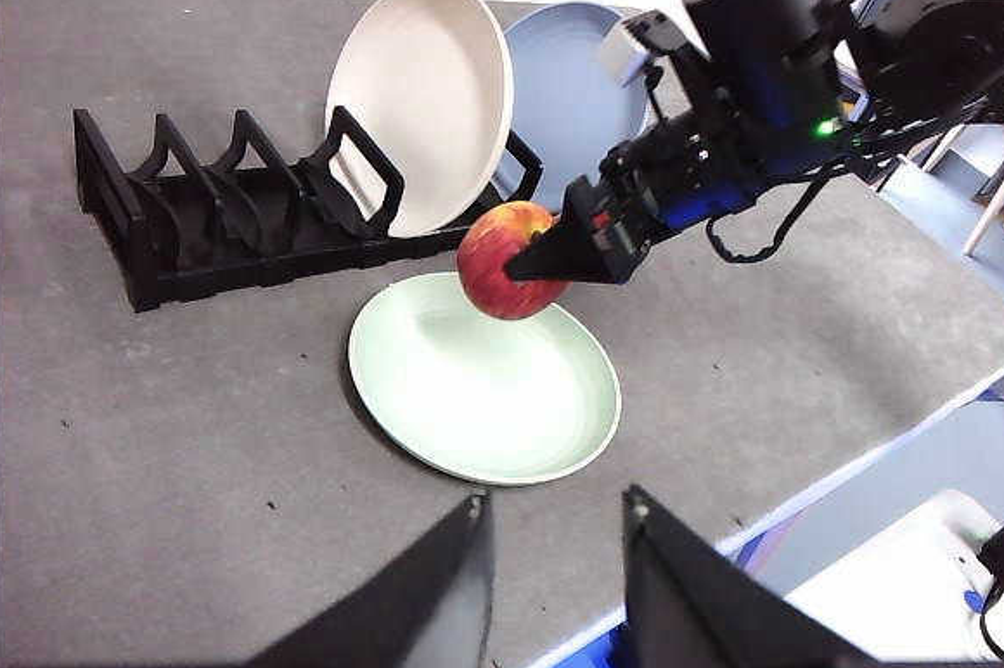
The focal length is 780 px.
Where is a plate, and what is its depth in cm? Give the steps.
Location: (485, 379)
Edges: (348, 340), (617, 427)
Size in the image = sqrt((617 - 348)^2 + (427 - 340)^2) = 283 px
Actual size: about 19.7 cm
Depth = focal length * actual size / size in the image = 780 * 19.7 / 283 = 54.3 cm
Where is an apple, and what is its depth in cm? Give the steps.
Location: (508, 260)
Edges: (498, 204), (522, 319)
Size in the image = sqrt((522 - 498)^2 + (319 - 204)^2) = 117 px
Actual size: about 7.9 cm
Depth = focal length * actual size / size in the image = 780 * 7.9 / 117 = 52.7 cm
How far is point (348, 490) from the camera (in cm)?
48.0
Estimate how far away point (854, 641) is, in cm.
53.1
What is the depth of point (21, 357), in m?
0.468
